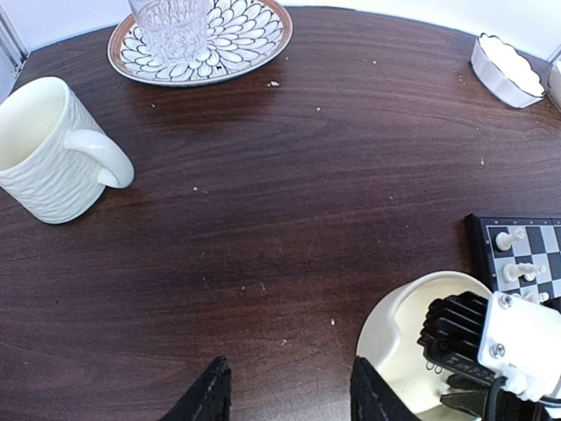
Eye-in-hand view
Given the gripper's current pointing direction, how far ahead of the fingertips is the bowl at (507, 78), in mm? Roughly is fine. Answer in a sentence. I'd say 295 mm.
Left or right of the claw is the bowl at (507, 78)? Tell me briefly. Hmm, right.
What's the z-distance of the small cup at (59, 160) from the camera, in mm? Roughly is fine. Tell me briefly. Approximately 160 mm.
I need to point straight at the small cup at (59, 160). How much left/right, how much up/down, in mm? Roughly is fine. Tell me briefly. 162 mm left and 58 mm up, then it's aligned.
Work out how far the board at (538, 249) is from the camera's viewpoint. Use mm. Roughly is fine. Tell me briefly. 239 mm, roughly.
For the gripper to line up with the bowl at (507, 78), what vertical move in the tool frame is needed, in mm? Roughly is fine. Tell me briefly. Looks like 140 mm up.
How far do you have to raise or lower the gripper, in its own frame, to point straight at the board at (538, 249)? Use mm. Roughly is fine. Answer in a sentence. In the gripper's frame, the vertical correction needed to align with the board at (538, 249) is 42 mm down.
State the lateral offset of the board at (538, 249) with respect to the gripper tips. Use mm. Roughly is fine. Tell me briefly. About 267 mm right, I think.
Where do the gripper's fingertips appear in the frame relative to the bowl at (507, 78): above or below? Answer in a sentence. The gripper's fingertips appear below the bowl at (507, 78) in the frame.
